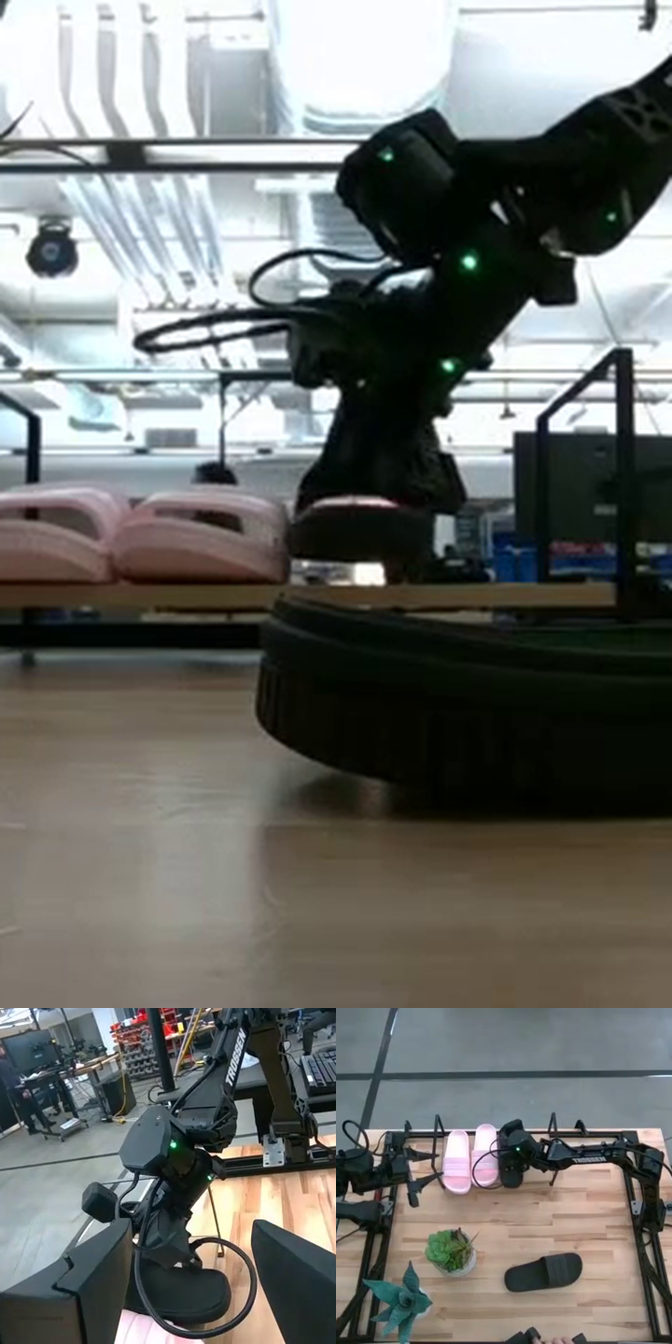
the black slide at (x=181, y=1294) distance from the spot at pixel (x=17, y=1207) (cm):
305
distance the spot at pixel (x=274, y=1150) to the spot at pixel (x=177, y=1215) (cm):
52
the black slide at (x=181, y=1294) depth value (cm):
42
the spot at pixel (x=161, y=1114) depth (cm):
33
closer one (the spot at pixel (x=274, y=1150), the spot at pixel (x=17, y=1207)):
spot at pixel (x=274, y=1150)
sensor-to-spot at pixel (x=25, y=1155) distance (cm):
452
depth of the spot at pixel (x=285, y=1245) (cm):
8
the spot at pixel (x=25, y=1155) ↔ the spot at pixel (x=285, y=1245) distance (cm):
496
